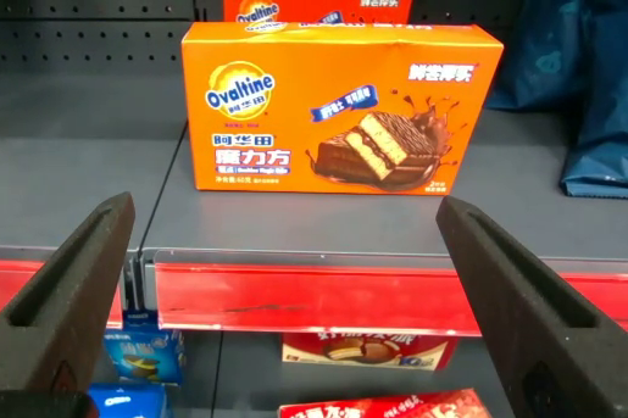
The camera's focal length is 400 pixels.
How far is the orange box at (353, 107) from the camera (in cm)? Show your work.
True size ≈ 17.6 cm
Endpoints: (187, 104), (480, 110)
Size in the image = √((480 − 187)² + (110 − 104)²) = 293 px
Distance = focal length × true size / size in the image = 400 × 17.6 / 293 = 24.0 cm
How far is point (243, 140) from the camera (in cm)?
25.4
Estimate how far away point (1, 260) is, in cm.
24.2
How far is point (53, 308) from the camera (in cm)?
7.7
